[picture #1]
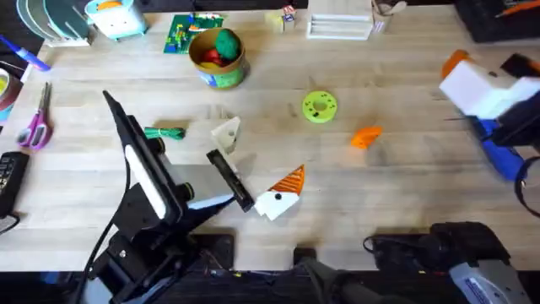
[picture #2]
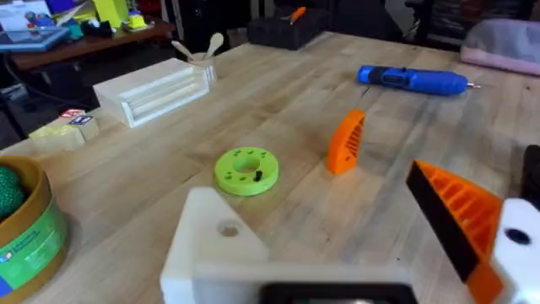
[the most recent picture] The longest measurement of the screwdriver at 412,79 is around 9 in.
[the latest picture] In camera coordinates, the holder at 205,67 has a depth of 26 in.
